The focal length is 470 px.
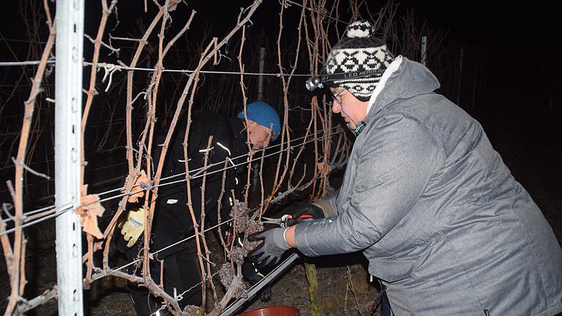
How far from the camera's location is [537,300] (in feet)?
5.32

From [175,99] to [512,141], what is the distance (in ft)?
23.5

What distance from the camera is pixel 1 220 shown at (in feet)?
3.33

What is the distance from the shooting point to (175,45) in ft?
22.1

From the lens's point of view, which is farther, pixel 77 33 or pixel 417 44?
pixel 417 44

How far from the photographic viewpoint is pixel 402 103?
1.57 metres

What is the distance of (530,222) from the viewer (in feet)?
5.46

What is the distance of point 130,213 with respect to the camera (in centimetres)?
229

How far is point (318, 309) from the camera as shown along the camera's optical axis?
118 inches

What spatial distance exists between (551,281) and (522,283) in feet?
0.47

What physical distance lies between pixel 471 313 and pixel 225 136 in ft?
4.91

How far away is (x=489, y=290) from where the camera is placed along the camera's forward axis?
1584 mm

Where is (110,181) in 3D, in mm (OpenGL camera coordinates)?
(-1742, -235, -4773)

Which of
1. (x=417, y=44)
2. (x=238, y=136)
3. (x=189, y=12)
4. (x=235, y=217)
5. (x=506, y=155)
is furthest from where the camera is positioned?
(x=189, y=12)

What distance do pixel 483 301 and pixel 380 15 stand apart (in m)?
2.41

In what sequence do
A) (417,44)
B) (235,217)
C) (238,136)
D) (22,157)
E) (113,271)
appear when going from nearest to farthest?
(22,157), (113,271), (235,217), (238,136), (417,44)

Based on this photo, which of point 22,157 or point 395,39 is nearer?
point 22,157

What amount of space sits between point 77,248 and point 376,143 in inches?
36.5

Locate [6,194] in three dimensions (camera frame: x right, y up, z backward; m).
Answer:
(-2.85, -0.38, -4.87)

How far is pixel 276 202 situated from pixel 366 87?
49.1 inches

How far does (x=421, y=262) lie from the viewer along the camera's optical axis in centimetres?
164

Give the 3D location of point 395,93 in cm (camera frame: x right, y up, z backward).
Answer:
(40, 22, -162)

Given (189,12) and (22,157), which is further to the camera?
(189,12)
